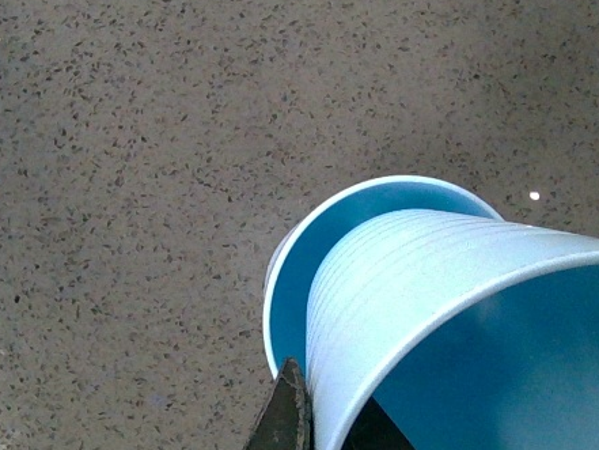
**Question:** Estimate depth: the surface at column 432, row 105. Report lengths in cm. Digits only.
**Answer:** 24

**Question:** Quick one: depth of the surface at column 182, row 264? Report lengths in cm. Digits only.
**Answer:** 22

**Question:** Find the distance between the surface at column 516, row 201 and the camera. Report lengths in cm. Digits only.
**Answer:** 24

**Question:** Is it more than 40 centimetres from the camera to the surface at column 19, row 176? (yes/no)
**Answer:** No

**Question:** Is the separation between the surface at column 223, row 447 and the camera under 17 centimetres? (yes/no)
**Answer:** No

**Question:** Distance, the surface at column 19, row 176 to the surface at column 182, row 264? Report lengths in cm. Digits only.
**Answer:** 7

